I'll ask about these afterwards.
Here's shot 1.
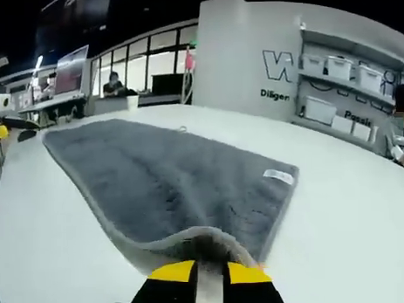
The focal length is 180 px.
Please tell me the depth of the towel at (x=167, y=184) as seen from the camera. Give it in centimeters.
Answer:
24.3 cm
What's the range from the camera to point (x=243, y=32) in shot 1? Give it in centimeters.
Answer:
241.5 cm
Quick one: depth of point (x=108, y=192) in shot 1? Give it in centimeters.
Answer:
21.4 cm
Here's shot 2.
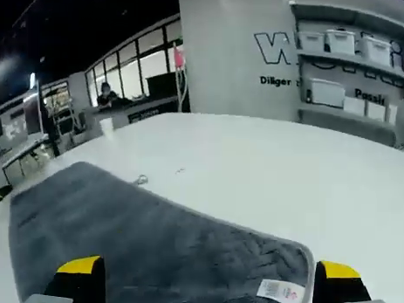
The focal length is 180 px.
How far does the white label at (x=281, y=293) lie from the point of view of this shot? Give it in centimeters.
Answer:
13.4 cm
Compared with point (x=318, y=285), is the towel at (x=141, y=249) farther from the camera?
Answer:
Yes
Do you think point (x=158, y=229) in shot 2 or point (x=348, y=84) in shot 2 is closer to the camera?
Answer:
Point (x=158, y=229) in shot 2
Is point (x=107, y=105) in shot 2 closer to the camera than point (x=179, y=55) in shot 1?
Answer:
Yes
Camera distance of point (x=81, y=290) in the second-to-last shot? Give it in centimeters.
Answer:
8.7 cm
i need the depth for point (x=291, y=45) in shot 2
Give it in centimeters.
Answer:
188.0 cm
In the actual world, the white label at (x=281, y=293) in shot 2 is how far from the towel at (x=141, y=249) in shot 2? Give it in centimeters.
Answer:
17.9 cm
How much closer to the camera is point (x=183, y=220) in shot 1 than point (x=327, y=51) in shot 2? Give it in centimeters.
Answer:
118.4 cm
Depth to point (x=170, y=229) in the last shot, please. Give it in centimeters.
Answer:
24.1 cm
